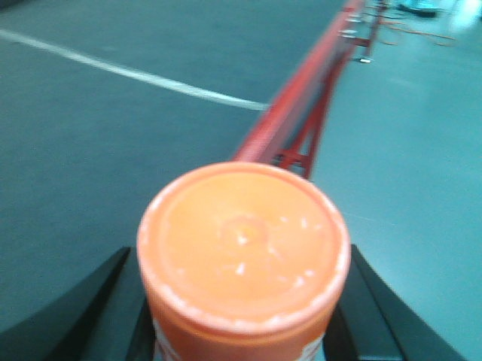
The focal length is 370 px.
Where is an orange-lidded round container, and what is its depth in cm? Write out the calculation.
Position in the image: (243, 244)
Endpoints: (139, 261), (349, 261)
Size in pixels = 349 - 139 = 210 px
Physical size ≈ 4.7 cm
Depth = focal length × physical size / size in pixels = 370 × 4.7 / 210 = 8.3 cm
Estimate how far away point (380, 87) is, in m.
2.16
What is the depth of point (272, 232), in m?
0.09
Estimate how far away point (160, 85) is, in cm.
76.2
